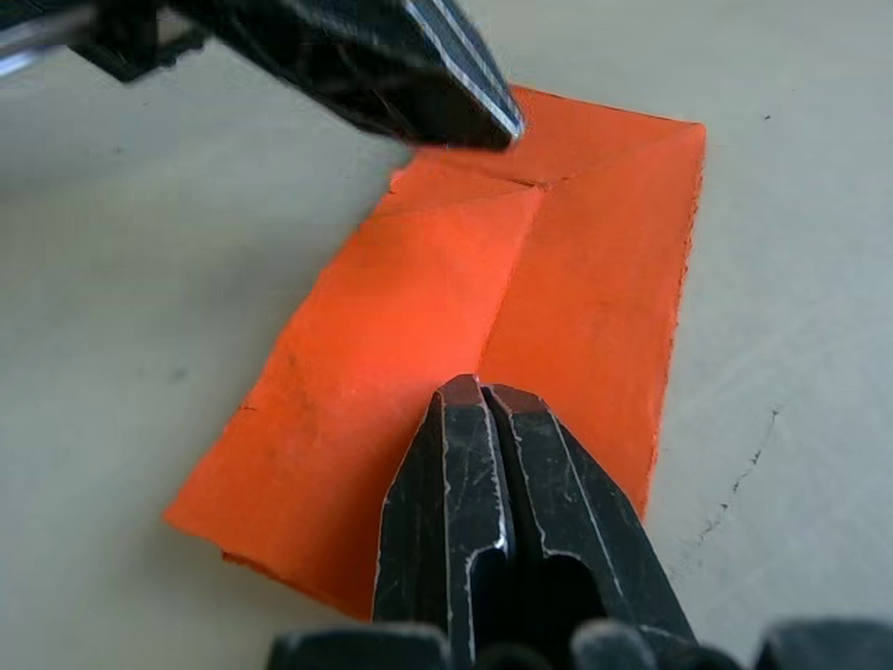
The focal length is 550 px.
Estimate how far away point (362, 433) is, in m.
0.098
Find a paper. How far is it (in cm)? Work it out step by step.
Location: (525, 268)
Edges: (335, 260), (652, 464)
Size in pixels = sqrt((652 - 335)**2 + (464 - 260)**2) = 377 px
Physical size ~ 7.8 cm
Depth = focal length * physical size / size in pixels = 550 * 7.8 / 377 = 11.4 cm
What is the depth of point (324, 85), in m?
0.096
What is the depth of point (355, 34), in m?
0.087
